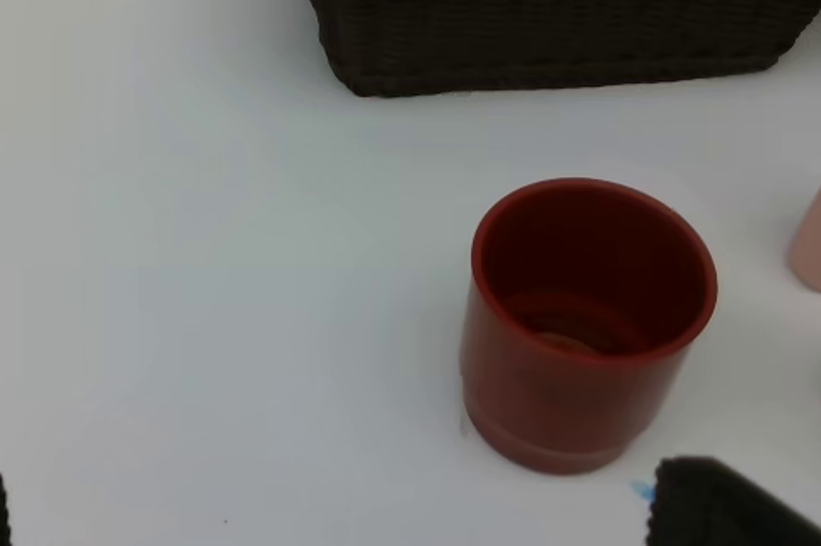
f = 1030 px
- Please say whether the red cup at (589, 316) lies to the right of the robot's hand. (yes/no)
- yes
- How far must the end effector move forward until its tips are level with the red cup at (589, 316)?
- around 11.5 inches
